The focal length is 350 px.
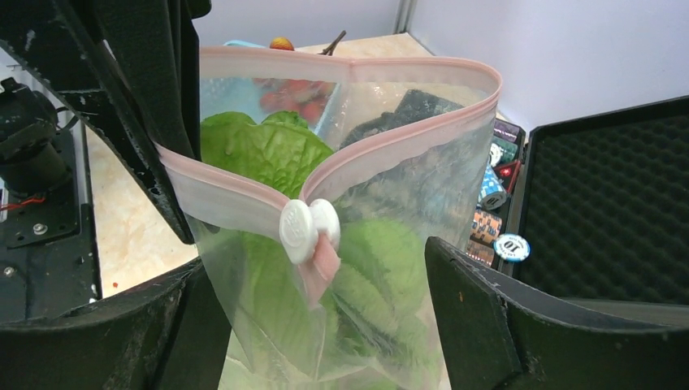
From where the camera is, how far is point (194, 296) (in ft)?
0.317

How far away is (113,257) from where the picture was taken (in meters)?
0.415

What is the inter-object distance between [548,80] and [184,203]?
0.703m

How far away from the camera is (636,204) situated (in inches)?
15.97

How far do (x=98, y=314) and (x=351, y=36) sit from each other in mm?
923

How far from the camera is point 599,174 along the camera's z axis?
466 mm

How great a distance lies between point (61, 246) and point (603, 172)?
690 mm

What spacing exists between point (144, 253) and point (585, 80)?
2.314ft

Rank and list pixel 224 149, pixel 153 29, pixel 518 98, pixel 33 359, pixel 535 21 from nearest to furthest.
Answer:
pixel 33 359 → pixel 153 29 → pixel 224 149 → pixel 535 21 → pixel 518 98

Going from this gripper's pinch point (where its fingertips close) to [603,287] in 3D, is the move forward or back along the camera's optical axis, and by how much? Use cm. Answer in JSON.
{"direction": "forward", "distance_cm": 20.6}

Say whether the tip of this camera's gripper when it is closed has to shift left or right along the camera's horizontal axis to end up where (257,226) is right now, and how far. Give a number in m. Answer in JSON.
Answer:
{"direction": "left", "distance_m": 0.019}

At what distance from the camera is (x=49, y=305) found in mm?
368

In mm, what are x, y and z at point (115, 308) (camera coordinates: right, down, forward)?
(-50, 24, 77)

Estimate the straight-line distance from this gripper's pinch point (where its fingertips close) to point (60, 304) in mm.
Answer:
384

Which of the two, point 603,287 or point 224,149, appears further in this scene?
point 603,287

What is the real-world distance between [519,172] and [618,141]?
0.137m

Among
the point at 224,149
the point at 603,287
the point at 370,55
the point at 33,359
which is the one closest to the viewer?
the point at 33,359

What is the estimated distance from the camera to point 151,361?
7.5 cm

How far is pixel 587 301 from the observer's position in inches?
13.00

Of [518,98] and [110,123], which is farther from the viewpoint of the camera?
[518,98]

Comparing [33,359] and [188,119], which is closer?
[33,359]

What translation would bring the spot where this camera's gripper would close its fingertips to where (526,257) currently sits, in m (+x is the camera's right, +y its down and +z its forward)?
(0.222, 0.052, 0.269)

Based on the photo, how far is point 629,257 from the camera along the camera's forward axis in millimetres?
364

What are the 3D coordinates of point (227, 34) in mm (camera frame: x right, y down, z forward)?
(-248, -346, 740)

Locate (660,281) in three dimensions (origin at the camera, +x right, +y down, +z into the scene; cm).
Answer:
(30.2, 8.0, 33.2)

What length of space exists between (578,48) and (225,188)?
2.213 feet

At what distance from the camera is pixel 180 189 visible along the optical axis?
9.4 centimetres
